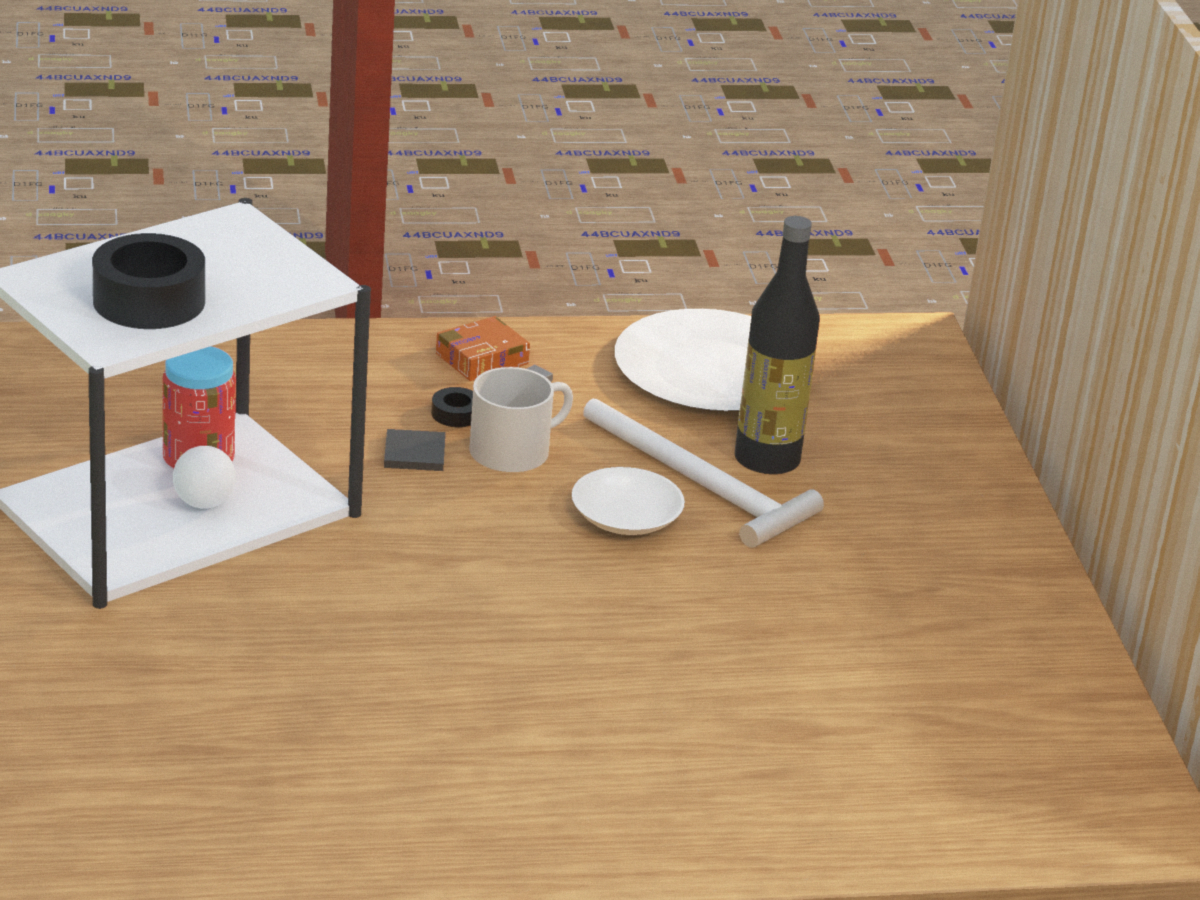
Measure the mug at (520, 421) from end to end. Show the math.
Actual span: about 12.1 cm
Endpoints: (517, 471), (524, 369)
Span in pixels = sqrt((524 - 517)^2 + (471 - 369)^2) = 102 px
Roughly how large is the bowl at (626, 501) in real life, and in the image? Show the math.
Actual span: about 12.0 cm
Endpoints: (573, 501), (683, 501)
Span in pixels = 683 - 573 = 110 px
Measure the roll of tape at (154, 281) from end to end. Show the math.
Actual span: about 11.1 cm
Endpoints: (92, 281), (205, 281)
Span in pixels = 205 - 92 = 113 px
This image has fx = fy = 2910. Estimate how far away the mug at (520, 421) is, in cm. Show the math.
Depth = focal length * actual span / span in pixels = 2910 * 12.1 / 102 = 345.2 cm
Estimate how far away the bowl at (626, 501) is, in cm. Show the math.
Depth = focal length * actual span / span in pixels = 2910 * 12.0 / 110 = 317.5 cm
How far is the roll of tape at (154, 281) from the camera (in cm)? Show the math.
Depth = focal length * actual span / span in pixels = 2910 * 11.1 / 113 = 285.8 cm
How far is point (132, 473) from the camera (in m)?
3.15
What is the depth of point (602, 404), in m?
3.32
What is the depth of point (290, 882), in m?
2.63
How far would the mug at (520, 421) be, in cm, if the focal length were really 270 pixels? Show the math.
Depth = focal length * actual span / span in pixels = 270 * 12.1 / 102 = 32.0 cm
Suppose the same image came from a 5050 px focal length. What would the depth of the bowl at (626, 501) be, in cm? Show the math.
Depth = focal length * actual span / span in pixels = 5050 * 12.0 / 110 = 550.9 cm
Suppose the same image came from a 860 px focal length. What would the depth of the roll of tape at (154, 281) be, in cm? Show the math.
Depth = focal length * actual span / span in pixels = 860 * 11.1 / 113 = 84.5 cm
